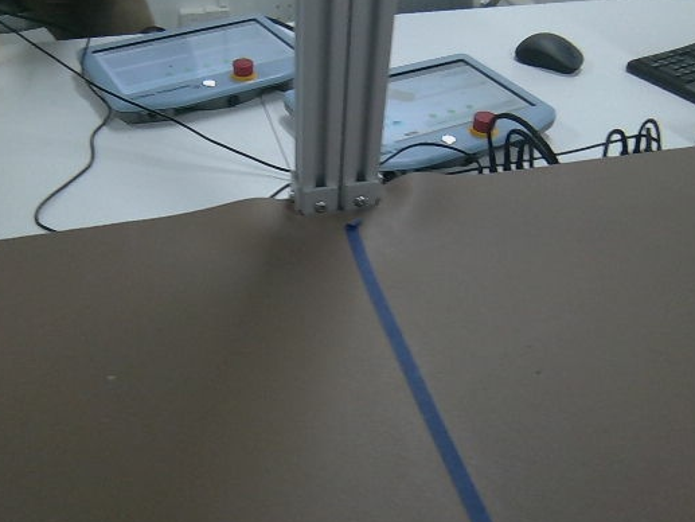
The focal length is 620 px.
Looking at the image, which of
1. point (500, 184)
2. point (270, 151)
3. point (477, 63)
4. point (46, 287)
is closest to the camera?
point (46, 287)

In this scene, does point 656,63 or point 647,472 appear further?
point 656,63

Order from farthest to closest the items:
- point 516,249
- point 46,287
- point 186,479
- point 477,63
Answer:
point 477,63 → point 516,249 → point 46,287 → point 186,479

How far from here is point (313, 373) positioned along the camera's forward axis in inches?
14.55

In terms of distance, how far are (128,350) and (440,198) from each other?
270 millimetres

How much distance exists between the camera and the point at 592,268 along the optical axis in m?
0.452

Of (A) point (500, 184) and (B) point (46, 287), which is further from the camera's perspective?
(A) point (500, 184)

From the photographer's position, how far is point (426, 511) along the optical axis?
304mm

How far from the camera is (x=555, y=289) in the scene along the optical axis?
0.433 m

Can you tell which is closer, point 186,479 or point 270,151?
point 186,479

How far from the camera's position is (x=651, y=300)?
0.427 meters

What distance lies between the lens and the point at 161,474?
0.316 meters

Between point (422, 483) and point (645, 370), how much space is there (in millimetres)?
164

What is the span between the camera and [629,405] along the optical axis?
0.359 m

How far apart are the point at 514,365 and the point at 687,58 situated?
0.824 metres

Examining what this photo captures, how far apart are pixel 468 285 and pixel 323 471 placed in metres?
0.175

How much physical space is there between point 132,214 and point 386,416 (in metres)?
0.432

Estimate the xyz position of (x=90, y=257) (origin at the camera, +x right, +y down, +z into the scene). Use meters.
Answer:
(-0.182, -0.002, 0.444)

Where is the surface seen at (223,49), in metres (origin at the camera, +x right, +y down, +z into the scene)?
(-0.183, -0.314, 0.938)

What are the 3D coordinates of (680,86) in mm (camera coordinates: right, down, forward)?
(479, -250, 905)

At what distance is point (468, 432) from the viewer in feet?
1.120

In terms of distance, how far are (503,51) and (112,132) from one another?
61.8 cm

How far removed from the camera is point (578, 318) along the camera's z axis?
0.413 metres
